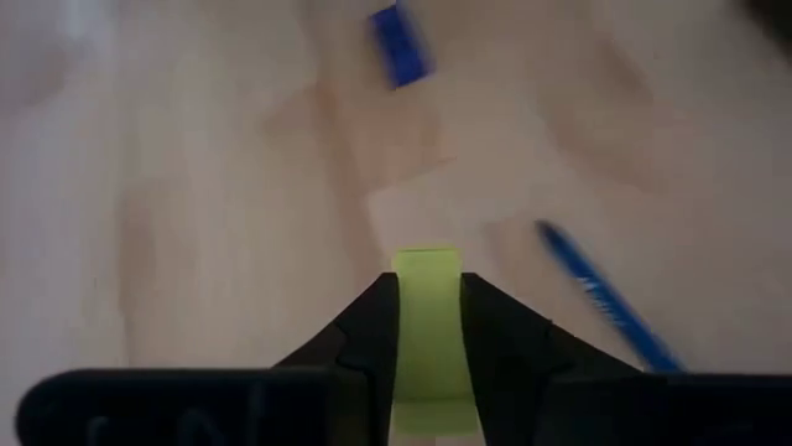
Relative to the photo, should the green eraser seen at (436,413) be pushed down or up so it arrives at the blue eraser seen at (405,62)?
Answer:
up
Would the gripper fingertips overshoot the blue eraser seen at (405,62) given a forward move of 0.27 m?
Answer:
yes
With the camera as the reference point, is the blue eraser seen at (405,62) farther or closer than the green eraser seen at (436,413)?
Answer:
farther
